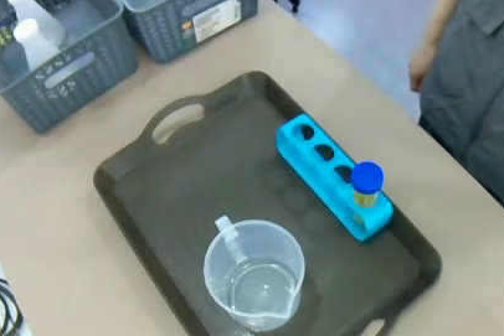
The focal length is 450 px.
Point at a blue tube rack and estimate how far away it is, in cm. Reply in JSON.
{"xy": [312, 154], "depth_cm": 53.5}
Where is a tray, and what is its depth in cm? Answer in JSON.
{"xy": [217, 166], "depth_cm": 59.3}
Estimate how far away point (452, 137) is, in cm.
68.7
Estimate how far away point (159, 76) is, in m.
0.665
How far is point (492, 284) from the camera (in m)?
0.528
